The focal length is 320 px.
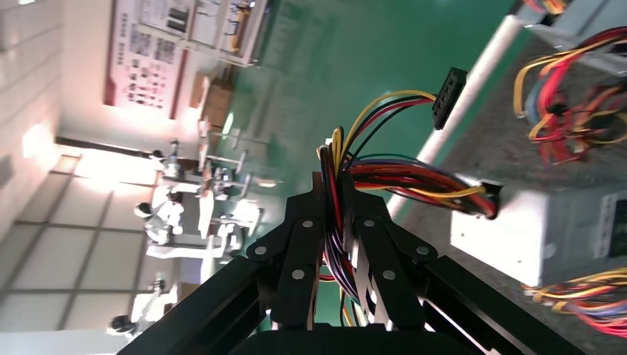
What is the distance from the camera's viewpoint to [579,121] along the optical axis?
371 millimetres

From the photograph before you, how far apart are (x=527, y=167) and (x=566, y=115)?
0.502 feet

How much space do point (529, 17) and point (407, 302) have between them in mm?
434

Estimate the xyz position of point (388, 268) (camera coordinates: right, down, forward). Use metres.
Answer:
(0.023, 0.027, 0.099)

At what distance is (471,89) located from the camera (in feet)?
1.781

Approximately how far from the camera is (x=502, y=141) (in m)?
0.531

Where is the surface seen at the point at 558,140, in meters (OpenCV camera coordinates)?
(0.277, -0.046, 0.361)

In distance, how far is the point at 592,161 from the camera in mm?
406

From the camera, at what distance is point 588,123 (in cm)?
36.9

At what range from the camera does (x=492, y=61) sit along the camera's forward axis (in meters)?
0.513

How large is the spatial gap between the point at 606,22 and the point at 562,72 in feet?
0.172

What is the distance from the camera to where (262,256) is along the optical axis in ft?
0.346

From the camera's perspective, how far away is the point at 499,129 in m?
0.536

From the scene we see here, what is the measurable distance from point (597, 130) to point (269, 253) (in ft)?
1.449

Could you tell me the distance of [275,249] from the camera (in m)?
0.110

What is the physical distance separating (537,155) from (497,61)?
0.164 meters

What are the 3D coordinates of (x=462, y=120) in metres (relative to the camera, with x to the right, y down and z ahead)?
(0.273, -0.111, 0.590)
